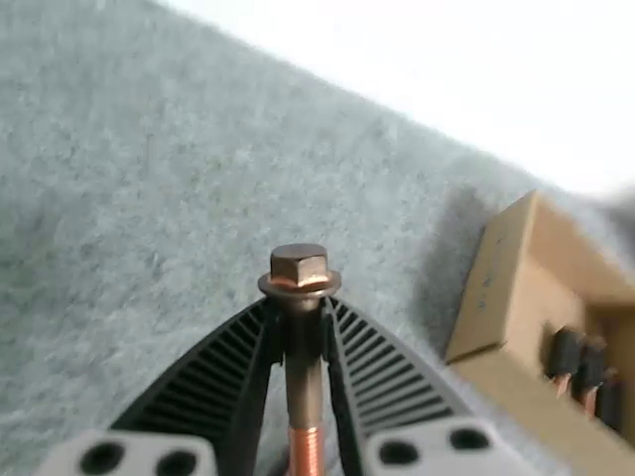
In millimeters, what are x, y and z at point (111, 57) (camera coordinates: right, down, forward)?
(-133, -116, 288)

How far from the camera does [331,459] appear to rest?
227 mm

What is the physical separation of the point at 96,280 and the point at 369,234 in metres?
0.178

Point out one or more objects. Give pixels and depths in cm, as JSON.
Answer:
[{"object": "copper bolt", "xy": [301, 349], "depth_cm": 12.0}]

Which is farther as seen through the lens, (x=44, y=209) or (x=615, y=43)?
(x=615, y=43)

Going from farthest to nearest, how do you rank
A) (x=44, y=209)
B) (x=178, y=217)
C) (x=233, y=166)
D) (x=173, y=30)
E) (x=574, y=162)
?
1. (x=574, y=162)
2. (x=173, y=30)
3. (x=233, y=166)
4. (x=178, y=217)
5. (x=44, y=209)

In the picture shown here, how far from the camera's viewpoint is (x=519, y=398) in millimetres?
277

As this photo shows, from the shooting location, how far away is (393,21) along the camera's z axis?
1.106 ft

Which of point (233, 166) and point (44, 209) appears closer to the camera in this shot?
point (44, 209)

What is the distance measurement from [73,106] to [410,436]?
0.265 meters

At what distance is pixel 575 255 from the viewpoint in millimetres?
369

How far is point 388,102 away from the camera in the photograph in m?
0.396

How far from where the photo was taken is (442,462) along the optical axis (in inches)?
2.75

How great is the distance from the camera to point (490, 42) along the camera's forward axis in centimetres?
34.8

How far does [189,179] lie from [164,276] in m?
0.066

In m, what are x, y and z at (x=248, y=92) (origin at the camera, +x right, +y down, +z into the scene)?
(-0.051, -0.106, 0.328)

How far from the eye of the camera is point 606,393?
0.331 metres

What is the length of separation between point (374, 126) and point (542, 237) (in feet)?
0.547
